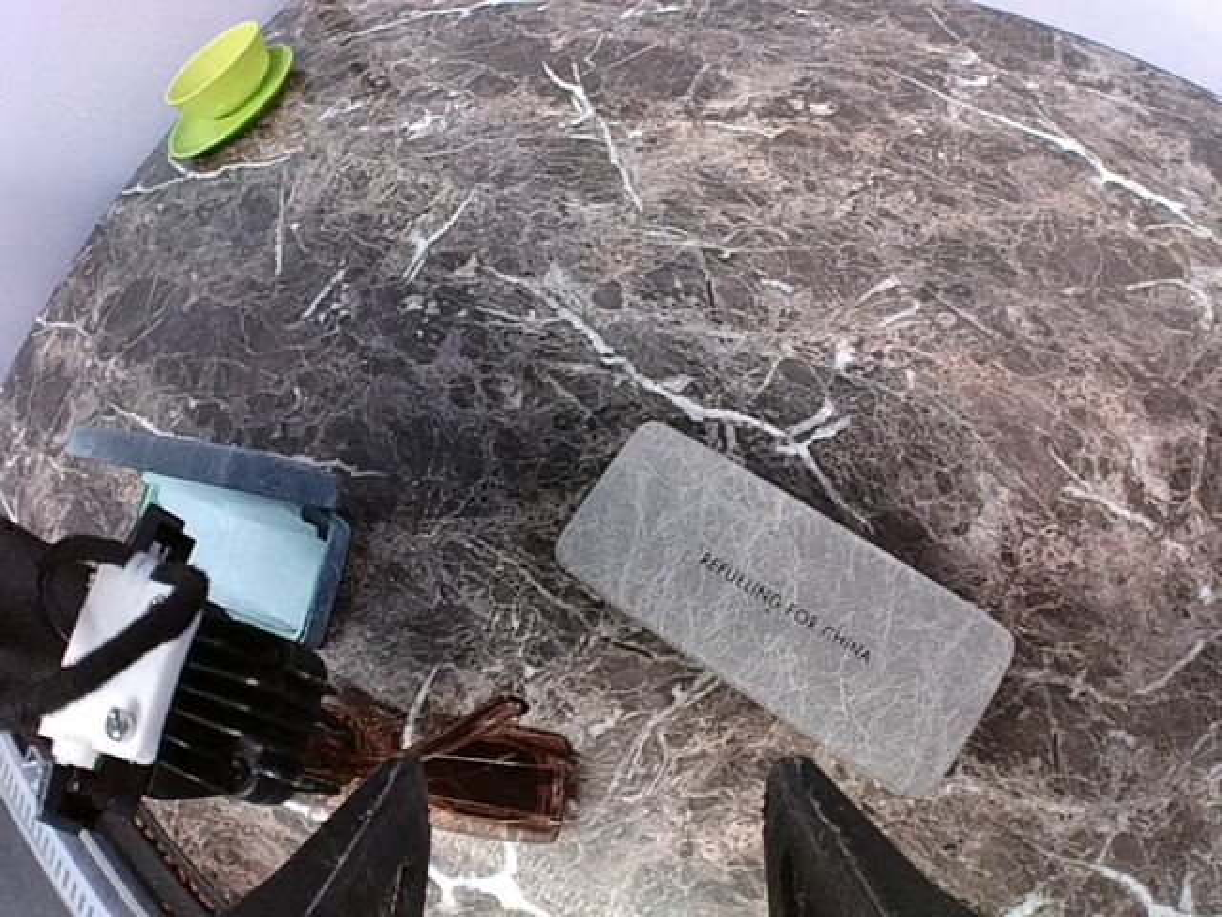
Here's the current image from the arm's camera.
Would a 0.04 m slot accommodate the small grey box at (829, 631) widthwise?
No
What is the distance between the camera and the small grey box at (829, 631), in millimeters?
200 mm
